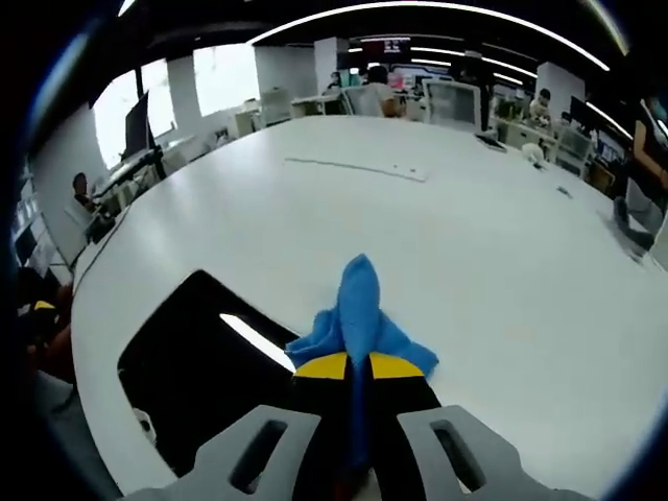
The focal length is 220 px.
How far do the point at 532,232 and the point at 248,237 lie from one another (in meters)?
0.375

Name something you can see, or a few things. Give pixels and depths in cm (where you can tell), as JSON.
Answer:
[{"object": "blue cloth", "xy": [357, 313], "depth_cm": 11.6}, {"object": "thin flat strip", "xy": [360, 167], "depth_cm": 37.0}, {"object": "mirror", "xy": [198, 365]}, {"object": "round white table", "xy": [501, 240], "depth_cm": 21.6}]

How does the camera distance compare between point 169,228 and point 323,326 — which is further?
point 169,228

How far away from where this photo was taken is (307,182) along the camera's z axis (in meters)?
0.335

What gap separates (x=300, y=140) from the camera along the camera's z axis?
56.0 centimetres

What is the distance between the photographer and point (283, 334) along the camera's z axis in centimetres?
14.5

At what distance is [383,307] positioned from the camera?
0.542 feet

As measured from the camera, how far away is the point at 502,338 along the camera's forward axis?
134 millimetres

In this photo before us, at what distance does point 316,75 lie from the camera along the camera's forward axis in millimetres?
4777

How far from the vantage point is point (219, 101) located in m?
3.398

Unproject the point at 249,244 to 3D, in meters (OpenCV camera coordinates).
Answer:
(-0.107, -0.012, 0.228)

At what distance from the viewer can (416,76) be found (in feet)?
11.291

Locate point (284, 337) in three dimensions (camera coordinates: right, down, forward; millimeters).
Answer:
(-44, 57, 143)

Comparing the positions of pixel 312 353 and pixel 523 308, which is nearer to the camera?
pixel 312 353

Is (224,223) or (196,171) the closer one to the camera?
(224,223)

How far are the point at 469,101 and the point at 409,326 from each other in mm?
1638

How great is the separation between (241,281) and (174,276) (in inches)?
3.94

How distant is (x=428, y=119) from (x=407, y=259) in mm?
1713
